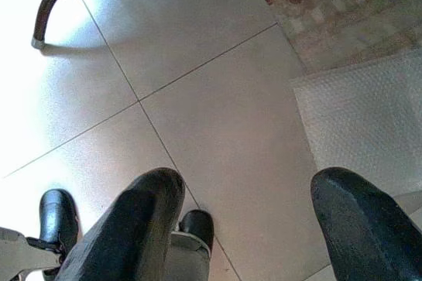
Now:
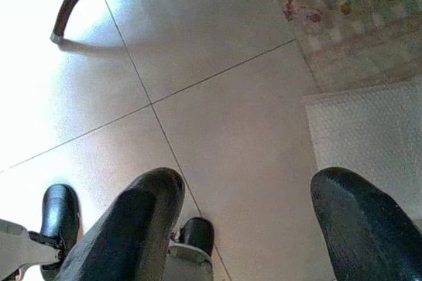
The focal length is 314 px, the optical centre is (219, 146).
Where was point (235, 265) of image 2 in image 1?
[237, 253]
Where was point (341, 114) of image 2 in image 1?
[330, 93]
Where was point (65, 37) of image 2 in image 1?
[46, 41]
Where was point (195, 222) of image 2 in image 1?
[194, 215]
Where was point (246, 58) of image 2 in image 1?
[230, 46]
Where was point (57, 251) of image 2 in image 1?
[58, 255]
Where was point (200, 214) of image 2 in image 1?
[198, 207]
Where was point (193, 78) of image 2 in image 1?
[179, 71]
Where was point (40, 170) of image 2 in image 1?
[34, 177]
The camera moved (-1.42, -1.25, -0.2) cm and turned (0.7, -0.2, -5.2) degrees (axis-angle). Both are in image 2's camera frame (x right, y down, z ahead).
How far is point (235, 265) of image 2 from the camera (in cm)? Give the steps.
Match in image 1: (237, 253)
Lens distortion: small
Corrected for the turn = (237, 253) rotated by (-0.7, 0.2, 5.2) degrees = (228, 259)
Parallax in x = 228 - 235 = -7 px, too small to triangulate
Depth by eye ≈ 65.5 cm
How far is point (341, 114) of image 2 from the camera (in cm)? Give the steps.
Match in image 1: (330, 93)
Lens distortion: small
Corrected for the turn = (330, 93) rotated by (-0.7, 0.2, 5.2) degrees = (335, 107)
Parallax in y = 107 - 114 = -7 px, too small to triangulate
Depth by eye ≈ 67.9 cm
